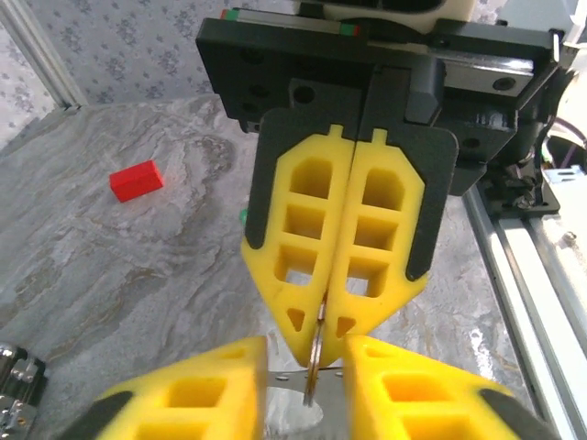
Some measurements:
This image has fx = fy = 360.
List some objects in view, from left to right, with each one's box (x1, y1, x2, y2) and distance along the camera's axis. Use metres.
red block: [109, 160, 163, 203], 0.465 m
green object: [225, 9, 239, 21], 0.104 m
green object: [339, 24, 356, 36], 0.101 m

